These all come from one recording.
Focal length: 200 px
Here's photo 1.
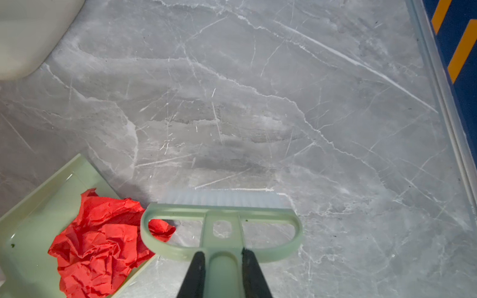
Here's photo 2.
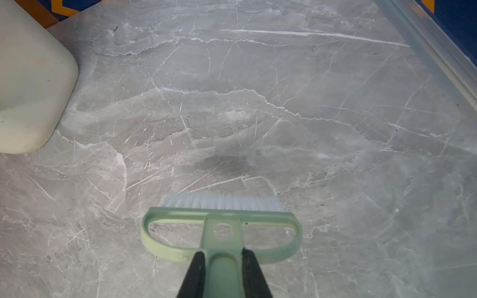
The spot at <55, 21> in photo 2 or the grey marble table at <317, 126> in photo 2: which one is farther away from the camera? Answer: spot at <55, 21> in photo 2
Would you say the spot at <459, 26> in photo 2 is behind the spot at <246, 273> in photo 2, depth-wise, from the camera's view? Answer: yes
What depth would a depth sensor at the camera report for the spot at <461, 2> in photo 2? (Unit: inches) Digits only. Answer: 10.5
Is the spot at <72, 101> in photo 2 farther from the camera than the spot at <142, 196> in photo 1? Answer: yes
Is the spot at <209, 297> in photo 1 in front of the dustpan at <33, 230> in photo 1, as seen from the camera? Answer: yes
